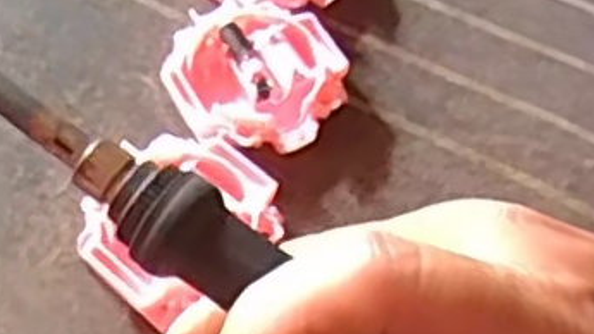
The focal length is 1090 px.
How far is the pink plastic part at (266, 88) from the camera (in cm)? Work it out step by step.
Edges: (160, 76), (348, 76)
Real size ≈ 5.8 cm
Size in pixels = 348 - 160 = 188 px
Distance from the camera = focal length · real size / size in pixels = 1090 · 5.8 / 188 = 33.6 cm
